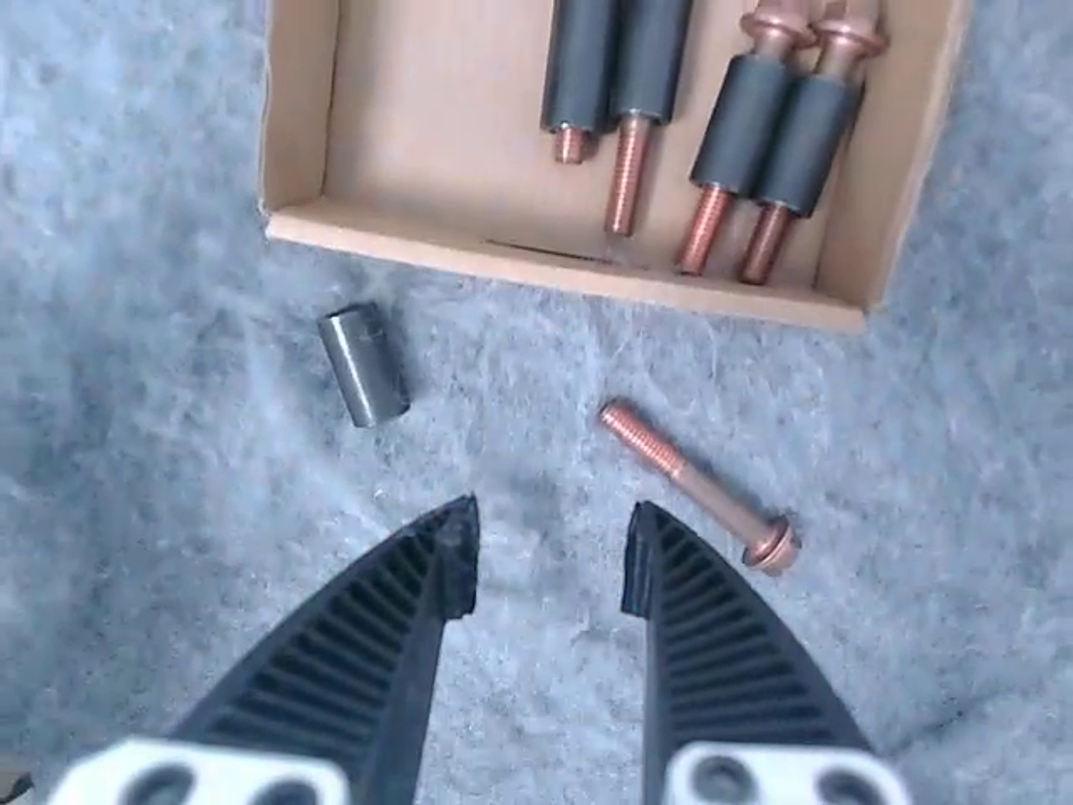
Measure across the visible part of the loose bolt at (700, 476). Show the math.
Physical span ≈ 7.5 cm
Opposite edges: (621, 399), (791, 564)
Apparent span = √((791 - 621)² + (564 - 399)²) = 237 px
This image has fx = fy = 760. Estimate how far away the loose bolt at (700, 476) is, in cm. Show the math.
Depth = focal length · physical span / apparent span = 760 · 7.5 / 237 = 24.1 cm
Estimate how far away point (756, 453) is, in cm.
24.5
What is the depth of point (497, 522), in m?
0.252
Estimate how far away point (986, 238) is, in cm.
23.3
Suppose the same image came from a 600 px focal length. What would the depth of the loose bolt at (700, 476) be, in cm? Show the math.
Depth = focal length · physical span / apparent span = 600 · 7.5 / 237 = 19.0 cm
